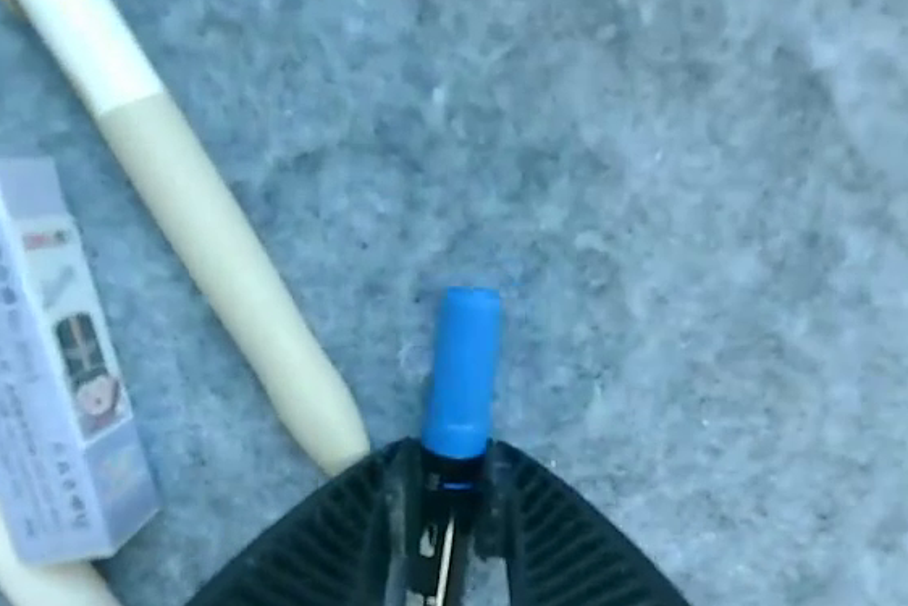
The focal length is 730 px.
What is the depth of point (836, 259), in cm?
11.0
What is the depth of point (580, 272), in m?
0.11
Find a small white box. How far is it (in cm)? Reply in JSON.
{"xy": [54, 382], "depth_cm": 10.3}
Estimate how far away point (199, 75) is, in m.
0.11
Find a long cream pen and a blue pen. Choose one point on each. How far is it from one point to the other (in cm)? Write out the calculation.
Long cream pen: at (201, 212), depth ≈ 10.3 cm
Blue pen: at (461, 362), depth ≈ 10.9 cm
Gap across the image ≈ 4.2 cm
Depth gap = 10.9 - 10.3 = 0.6 cm
Straight-line distance = √(gap across the image² + depth gap²) = √(4.2² + 0.6²) = 4.2 cm
